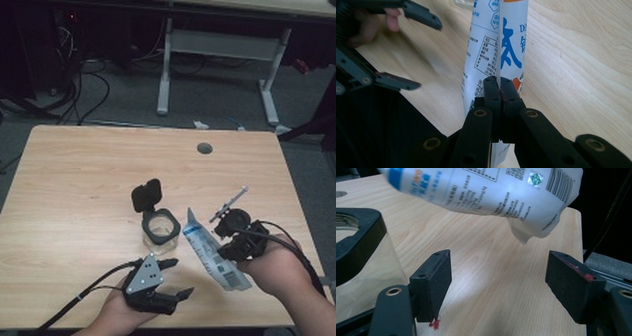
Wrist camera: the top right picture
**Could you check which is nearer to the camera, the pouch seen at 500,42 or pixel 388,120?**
the pouch seen at 500,42

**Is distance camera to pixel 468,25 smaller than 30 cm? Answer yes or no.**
Yes

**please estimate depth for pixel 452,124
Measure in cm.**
23.5 cm.

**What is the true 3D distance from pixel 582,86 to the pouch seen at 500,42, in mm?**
It's about 198 mm.

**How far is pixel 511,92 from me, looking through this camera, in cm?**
8.7 cm from the camera.

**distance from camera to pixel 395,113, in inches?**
Looks like 11.2 in.

